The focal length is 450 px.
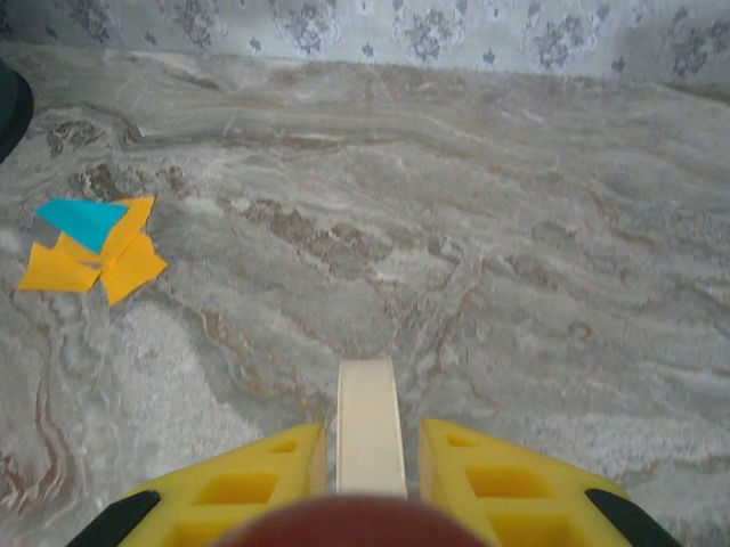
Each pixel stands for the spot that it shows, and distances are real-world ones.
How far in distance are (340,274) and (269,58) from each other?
0.901ft

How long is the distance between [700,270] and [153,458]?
14.90 inches

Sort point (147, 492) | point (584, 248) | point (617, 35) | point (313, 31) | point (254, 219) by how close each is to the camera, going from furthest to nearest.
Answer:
point (313, 31), point (617, 35), point (254, 219), point (584, 248), point (147, 492)

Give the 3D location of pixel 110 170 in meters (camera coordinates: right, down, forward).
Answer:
(-0.225, -0.091, 0.387)

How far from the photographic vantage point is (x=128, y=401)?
0.280m

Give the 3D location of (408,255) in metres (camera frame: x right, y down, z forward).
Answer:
(0.031, -0.013, 0.325)

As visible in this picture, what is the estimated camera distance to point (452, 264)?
31.9cm

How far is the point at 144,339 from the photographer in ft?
0.991

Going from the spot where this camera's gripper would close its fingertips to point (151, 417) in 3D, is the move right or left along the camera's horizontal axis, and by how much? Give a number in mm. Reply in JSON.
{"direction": "left", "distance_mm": 135}

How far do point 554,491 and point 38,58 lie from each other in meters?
0.626

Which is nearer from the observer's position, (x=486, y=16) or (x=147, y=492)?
(x=147, y=492)

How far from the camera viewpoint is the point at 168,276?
32.7 centimetres

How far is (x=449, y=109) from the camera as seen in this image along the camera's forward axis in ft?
1.323

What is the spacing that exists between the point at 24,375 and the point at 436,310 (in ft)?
0.912

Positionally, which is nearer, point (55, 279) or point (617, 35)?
point (55, 279)

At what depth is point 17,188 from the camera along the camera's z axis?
15.01 inches

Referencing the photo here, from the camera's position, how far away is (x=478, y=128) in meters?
0.389

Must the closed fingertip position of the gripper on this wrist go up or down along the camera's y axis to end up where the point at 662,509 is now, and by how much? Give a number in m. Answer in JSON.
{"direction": "down", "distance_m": 0.090}

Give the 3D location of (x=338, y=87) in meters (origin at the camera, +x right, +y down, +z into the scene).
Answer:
(-0.027, -0.181, 0.429)

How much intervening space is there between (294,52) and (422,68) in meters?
0.130

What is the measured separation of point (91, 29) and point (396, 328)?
0.461m

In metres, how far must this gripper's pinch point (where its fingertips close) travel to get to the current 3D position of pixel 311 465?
0.026

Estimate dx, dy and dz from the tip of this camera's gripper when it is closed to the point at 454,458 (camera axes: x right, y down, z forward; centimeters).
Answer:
(1.3, -0.6, -2.3)

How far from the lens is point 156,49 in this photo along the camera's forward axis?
474mm

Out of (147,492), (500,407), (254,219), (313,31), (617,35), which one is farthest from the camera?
(313,31)

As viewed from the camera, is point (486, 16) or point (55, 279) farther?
point (486, 16)

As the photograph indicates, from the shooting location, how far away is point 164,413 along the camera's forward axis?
0.275m
